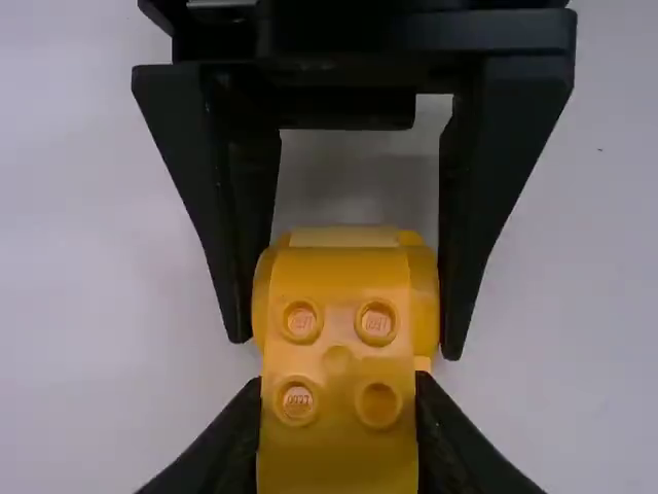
Which of these is closer to the viewer: the round studs @ (375,322) or the surface at (33,80)?

The round studs @ (375,322).

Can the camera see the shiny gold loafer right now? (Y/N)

N.

